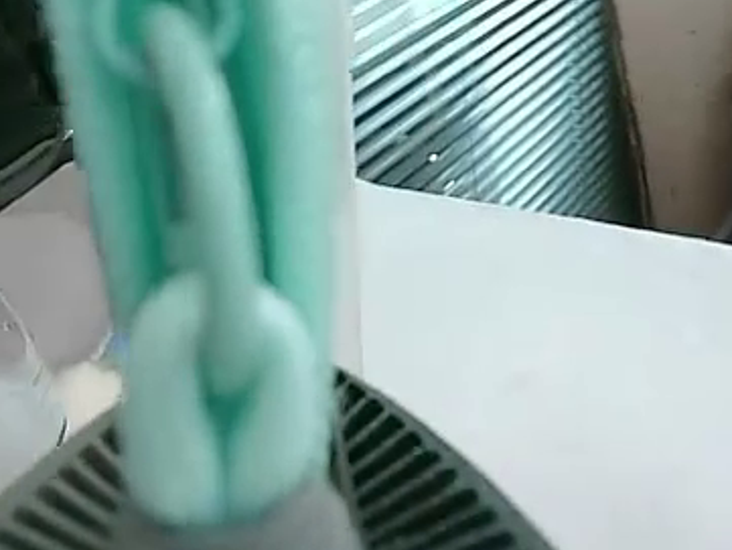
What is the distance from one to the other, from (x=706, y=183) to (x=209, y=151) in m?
1.415

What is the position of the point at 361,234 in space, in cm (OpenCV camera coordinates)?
(-0.3, -2.8, 63.0)

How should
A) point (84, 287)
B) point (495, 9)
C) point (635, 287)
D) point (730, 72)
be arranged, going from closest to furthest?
point (84, 287) → point (635, 287) → point (495, 9) → point (730, 72)

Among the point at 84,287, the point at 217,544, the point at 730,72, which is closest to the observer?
the point at 217,544

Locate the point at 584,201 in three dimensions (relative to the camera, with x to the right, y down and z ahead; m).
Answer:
(0.290, -0.098, 1.243)

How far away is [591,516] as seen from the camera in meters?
0.401

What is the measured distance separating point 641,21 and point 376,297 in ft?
2.569

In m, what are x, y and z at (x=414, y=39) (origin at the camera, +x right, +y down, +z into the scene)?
(0.052, -0.247, 0.955)

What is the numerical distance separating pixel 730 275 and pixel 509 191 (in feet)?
1.947

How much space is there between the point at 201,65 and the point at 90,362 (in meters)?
0.341

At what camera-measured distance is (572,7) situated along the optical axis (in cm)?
113.3

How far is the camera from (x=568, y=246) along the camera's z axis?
582 millimetres

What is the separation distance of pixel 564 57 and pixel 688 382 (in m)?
0.759

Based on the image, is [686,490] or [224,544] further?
[686,490]

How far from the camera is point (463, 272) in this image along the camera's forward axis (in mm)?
572

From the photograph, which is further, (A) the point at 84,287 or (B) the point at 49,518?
(A) the point at 84,287

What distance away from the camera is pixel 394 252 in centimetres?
60.4

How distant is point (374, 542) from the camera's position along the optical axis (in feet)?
0.322

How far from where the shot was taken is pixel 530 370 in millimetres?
485

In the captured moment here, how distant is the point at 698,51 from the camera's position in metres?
1.302

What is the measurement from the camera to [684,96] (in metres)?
1.289

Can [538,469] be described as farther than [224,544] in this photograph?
Yes

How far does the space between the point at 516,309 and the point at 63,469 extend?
1.465 feet
